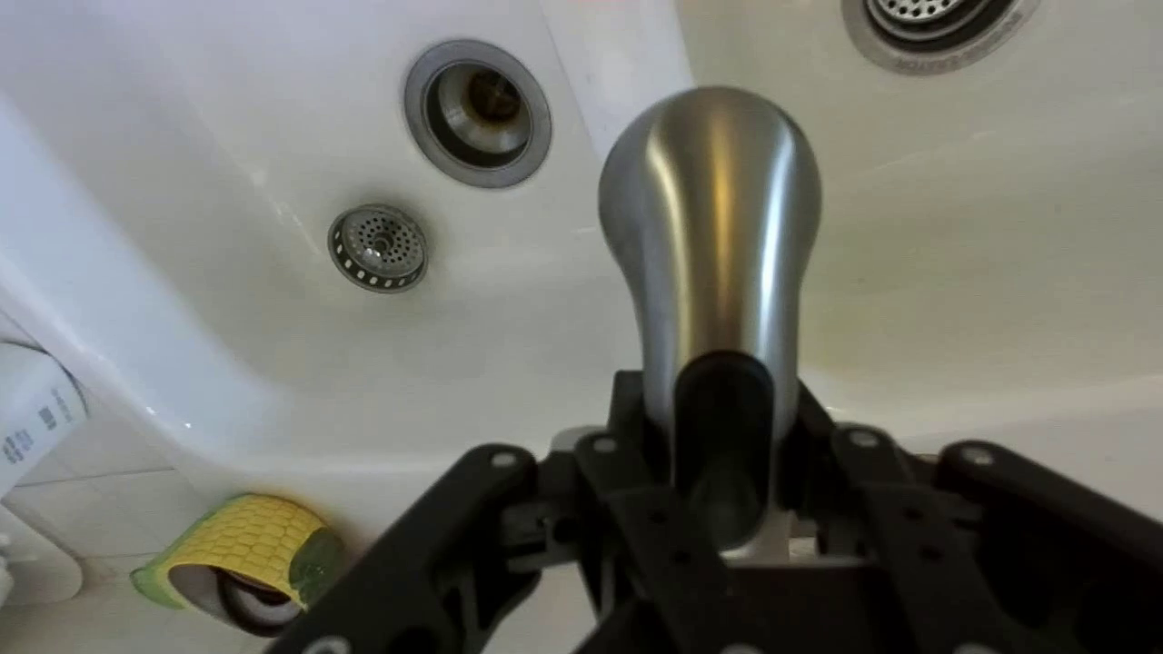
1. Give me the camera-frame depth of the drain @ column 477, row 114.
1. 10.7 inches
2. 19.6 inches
2
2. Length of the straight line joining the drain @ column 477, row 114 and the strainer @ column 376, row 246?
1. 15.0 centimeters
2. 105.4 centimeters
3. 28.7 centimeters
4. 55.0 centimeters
1
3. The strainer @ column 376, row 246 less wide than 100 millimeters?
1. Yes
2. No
1
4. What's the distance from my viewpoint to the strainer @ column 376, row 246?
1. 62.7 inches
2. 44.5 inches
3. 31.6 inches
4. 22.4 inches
4
